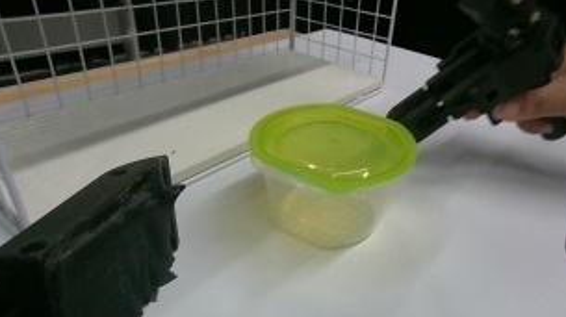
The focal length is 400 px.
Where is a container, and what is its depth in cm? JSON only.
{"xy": [334, 154], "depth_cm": 27.8}
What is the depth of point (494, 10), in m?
0.28
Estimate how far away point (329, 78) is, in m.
0.49
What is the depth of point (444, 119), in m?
0.32
